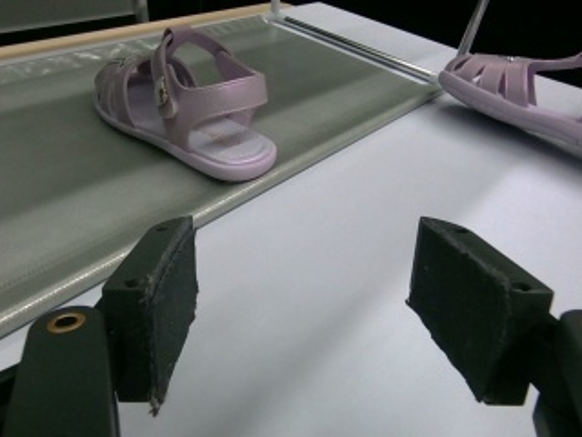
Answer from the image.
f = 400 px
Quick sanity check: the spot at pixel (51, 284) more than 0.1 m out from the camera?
Yes
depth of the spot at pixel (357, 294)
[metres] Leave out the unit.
0.208
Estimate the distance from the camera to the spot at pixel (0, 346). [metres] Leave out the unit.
0.163
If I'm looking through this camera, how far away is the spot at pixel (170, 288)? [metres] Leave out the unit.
0.080
